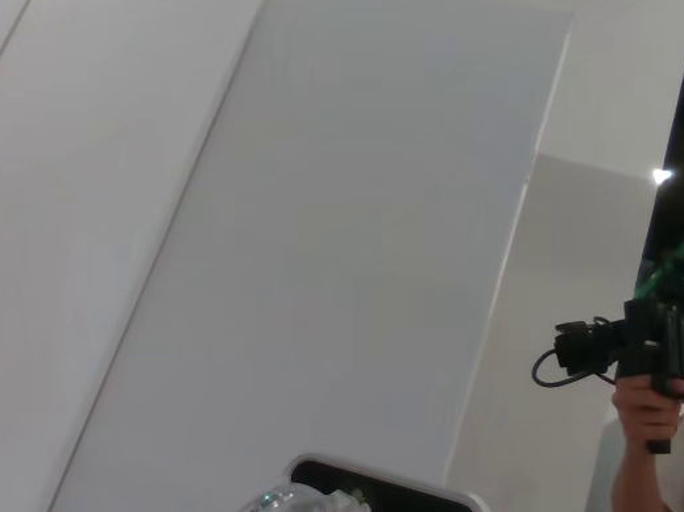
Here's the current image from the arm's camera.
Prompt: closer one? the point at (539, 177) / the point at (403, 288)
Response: the point at (403, 288)

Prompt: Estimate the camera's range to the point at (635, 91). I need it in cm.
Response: 229.8 cm

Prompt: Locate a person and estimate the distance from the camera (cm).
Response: (678, 475), 110.8 cm

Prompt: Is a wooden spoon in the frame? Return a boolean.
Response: false

